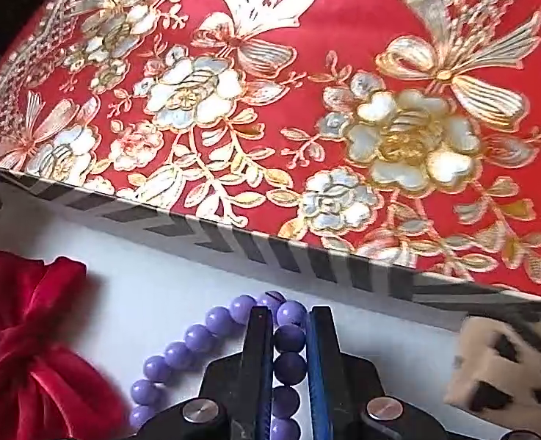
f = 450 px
<question>In this picture, how far from the camera is pixel x=480, y=76?</question>
<answer>16.7 centimetres</answer>
<question>Give a pixel on a red bow, and its distance along the optical axis in cm.</question>
<answer>x=19, y=369, 14.1 centimetres</answer>
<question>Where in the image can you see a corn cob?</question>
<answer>no corn cob visible</answer>
<question>Is pixel x=356, y=73 less than 9 centimetres out from the lens?</question>
<answer>no</answer>
